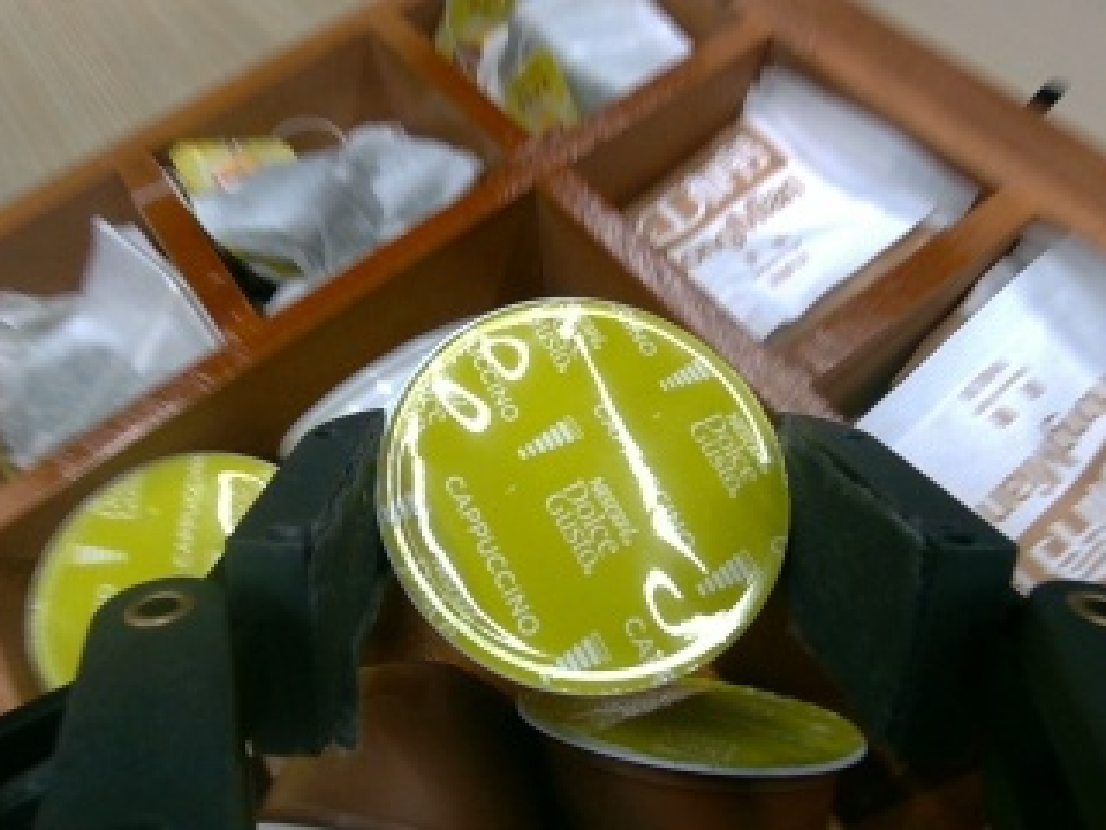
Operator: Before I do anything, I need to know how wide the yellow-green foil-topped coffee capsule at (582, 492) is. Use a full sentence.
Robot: A grasp on the yellow-green foil-topped coffee capsule at (582, 492) requires a jaw opening of about 4.6 centimetres.
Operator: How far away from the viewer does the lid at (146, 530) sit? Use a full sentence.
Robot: The z-distance from the camera to the lid at (146, 530) is 13.0 centimetres.
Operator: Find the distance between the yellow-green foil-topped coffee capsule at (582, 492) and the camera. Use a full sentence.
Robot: In camera coordinates, the yellow-green foil-topped coffee capsule at (582, 492) has a depth of 8.4 centimetres.
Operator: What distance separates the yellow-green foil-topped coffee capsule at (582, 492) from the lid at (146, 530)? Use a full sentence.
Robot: As the crow flies, the yellow-green foil-topped coffee capsule at (582, 492) to the lid at (146, 530) is 8.6 centimetres.
